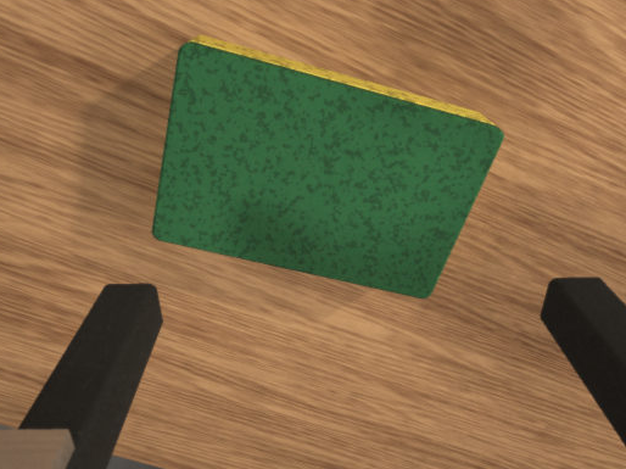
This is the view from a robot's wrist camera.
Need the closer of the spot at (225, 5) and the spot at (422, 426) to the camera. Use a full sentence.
In the comparison between the spot at (225, 5) and the spot at (422, 426), the closer to the camera is the spot at (225, 5).

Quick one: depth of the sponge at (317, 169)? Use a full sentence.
The sponge at (317, 169) appears at a camera distance of 17.5 centimetres.

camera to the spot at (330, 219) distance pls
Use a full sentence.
The picture puts the spot at (330, 219) at a depth of 18.4 centimetres.

